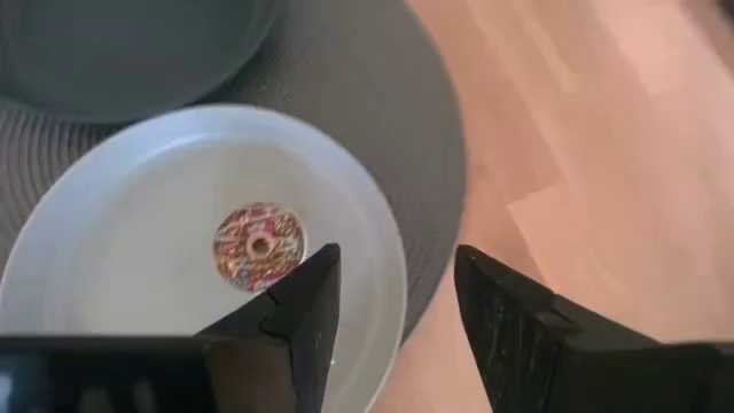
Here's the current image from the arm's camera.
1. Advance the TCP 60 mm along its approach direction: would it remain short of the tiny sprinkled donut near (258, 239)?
Yes
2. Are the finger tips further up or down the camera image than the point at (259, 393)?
Up
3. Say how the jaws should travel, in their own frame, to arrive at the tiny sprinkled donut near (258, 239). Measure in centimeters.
6.7 cm left, then 2.9 cm down, then 8.1 cm forward
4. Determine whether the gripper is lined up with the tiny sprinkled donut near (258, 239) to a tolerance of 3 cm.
No
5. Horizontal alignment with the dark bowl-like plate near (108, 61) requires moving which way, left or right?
Left
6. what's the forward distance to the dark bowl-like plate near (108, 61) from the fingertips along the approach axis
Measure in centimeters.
Around 15.5 cm
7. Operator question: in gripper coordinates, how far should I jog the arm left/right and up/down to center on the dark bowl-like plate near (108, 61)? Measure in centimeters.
17.4 cm left, then 5.9 cm up
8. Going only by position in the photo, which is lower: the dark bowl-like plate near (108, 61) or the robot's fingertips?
The robot's fingertips
